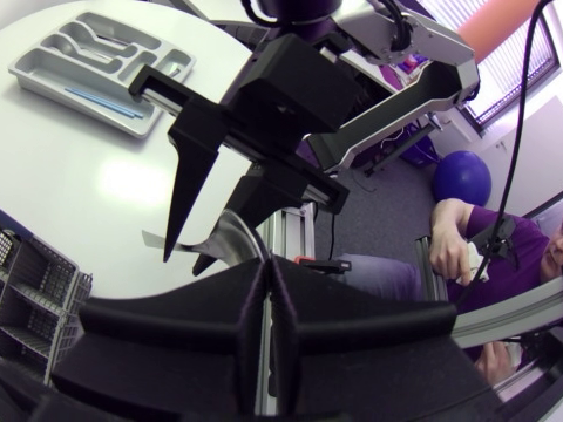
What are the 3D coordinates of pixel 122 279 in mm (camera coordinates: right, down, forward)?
(-223, 102, 322)

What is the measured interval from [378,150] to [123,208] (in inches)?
78.25

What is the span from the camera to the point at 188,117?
130 mm

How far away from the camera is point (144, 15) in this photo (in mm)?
554

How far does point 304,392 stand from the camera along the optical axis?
3.3cm

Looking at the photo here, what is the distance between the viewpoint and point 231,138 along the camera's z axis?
0.499ft

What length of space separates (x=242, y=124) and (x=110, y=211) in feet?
1.050

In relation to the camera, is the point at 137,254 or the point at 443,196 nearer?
the point at 137,254

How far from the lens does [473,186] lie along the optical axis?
84.07 inches

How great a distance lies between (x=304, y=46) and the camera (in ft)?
0.311

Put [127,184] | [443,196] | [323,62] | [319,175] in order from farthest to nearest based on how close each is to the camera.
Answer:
1. [443,196]
2. [127,184]
3. [319,175]
4. [323,62]

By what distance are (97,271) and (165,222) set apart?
0.135 meters

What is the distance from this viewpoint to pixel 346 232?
165.7cm

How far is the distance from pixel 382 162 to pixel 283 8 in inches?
81.77

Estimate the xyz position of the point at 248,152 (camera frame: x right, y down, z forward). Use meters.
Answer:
(-0.020, -0.036, 0.160)

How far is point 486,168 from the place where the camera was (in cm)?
212.8

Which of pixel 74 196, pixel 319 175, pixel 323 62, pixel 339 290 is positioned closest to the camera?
pixel 339 290

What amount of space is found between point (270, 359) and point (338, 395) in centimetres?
36.7

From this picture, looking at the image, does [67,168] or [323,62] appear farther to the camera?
[67,168]

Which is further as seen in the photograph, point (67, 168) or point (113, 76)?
point (113, 76)

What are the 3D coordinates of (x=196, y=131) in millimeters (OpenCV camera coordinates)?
(-46, -42, 133)

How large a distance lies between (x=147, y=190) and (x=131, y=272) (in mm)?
137

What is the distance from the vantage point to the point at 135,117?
42.7 centimetres
